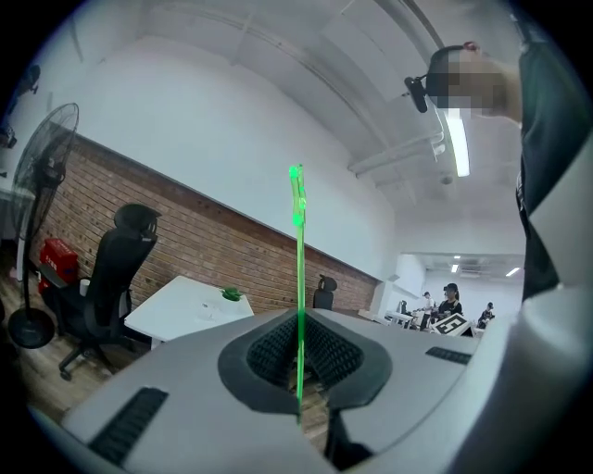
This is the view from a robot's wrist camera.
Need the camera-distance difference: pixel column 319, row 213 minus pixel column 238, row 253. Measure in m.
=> Approx. 0.37 m
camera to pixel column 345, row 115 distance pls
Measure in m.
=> Approx. 1.48 m
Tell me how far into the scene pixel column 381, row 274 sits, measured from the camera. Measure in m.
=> Approx. 2.48 m
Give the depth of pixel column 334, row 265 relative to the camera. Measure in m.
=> Approx. 1.95 m
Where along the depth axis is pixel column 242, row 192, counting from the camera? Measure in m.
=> Approx. 1.13 m
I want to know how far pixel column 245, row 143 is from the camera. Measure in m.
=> Approx. 1.13 m
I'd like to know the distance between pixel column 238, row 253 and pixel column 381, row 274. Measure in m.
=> Approx. 2.57 m
